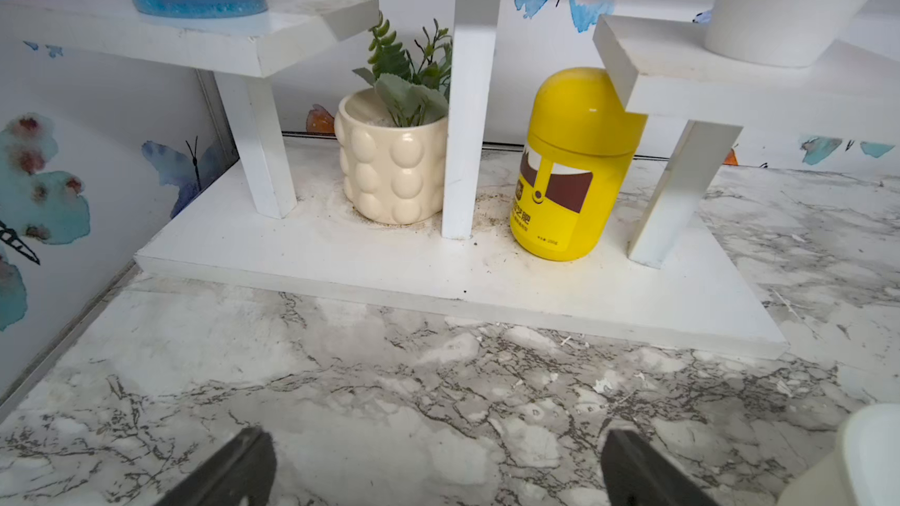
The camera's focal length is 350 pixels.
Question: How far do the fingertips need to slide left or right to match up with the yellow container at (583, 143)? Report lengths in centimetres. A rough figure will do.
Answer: right 9 centimeters

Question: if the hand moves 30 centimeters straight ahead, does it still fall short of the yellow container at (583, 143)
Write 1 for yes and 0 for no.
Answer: 0

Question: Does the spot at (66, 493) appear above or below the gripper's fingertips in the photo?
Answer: below

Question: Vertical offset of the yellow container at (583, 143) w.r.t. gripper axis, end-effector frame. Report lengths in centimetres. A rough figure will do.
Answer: up 4 centimeters

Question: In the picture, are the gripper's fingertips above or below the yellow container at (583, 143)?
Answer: below

